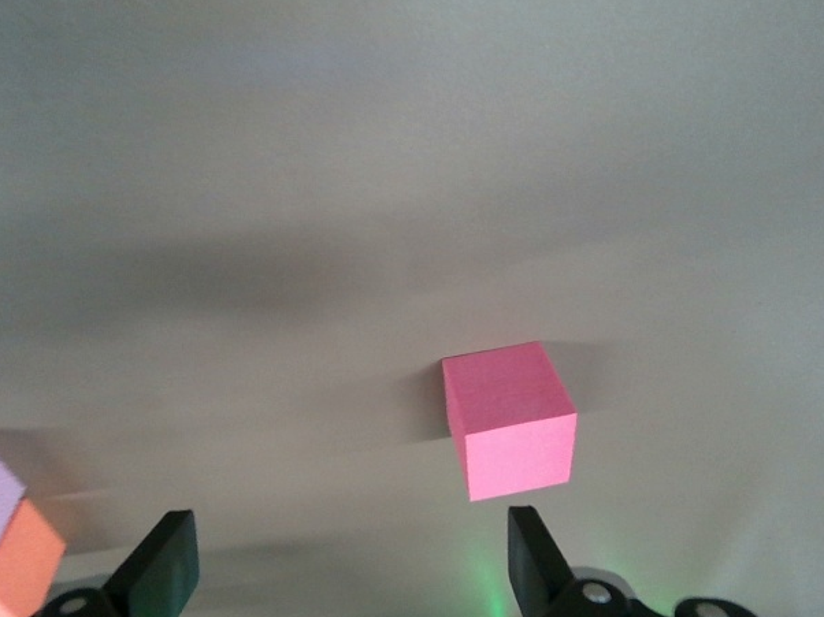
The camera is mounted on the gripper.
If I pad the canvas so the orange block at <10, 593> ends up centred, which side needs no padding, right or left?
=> Right.
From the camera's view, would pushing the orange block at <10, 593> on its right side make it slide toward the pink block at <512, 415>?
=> No.
